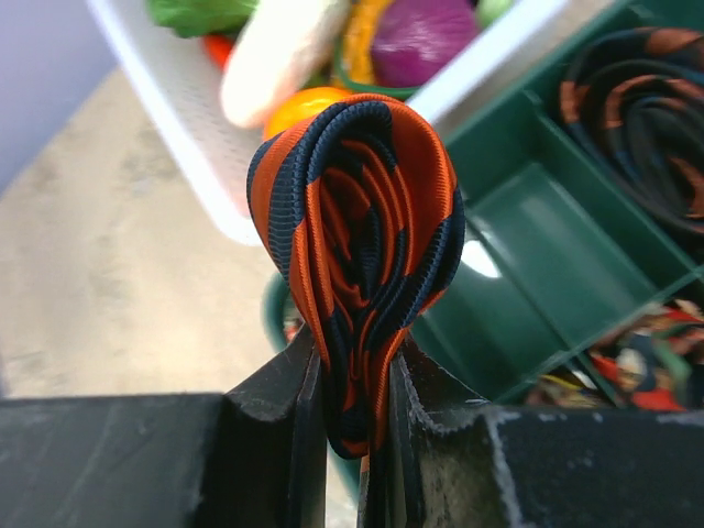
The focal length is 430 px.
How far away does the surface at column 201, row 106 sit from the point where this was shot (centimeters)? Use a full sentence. The surface at column 201, row 106 appears at a camera distance of 32.9 cm.
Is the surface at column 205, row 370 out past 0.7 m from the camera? No.
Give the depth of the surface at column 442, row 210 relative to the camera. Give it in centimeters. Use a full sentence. Along the camera's viewing axis, the surface at column 442, row 210 is 9.7 cm out.
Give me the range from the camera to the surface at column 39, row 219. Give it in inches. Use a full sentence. The distance from the camera to the surface at column 39, row 219 is 18.6 in.
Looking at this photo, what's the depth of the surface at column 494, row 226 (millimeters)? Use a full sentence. The estimated depth of the surface at column 494, row 226 from the camera is 282 mm.
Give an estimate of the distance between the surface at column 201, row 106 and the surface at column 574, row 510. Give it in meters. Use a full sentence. A string stretched from the surface at column 201, row 106 to the surface at column 574, row 510 would measure 0.359 m.
